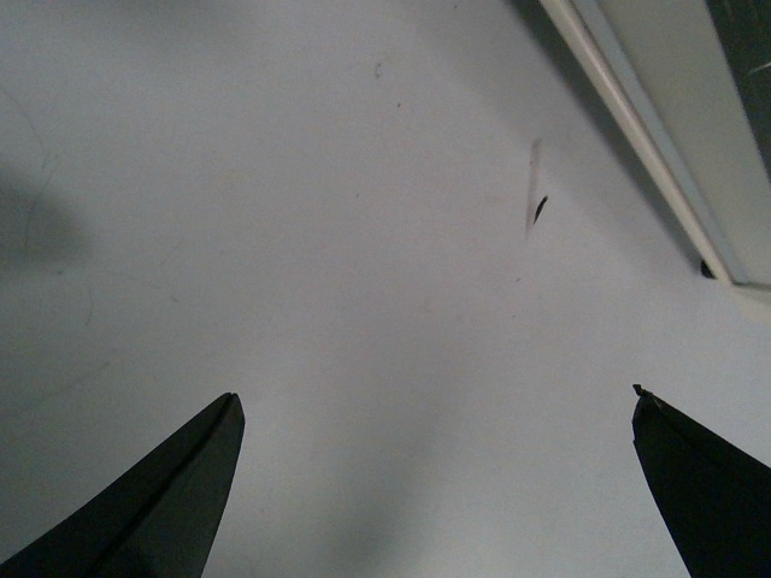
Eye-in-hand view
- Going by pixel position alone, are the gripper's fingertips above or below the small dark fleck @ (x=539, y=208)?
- Below
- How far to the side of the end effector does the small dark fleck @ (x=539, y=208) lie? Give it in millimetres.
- Right by 60 millimetres
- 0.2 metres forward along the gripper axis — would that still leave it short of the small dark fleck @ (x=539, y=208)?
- No
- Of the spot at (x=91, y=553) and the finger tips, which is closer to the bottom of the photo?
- The spot at (x=91, y=553)
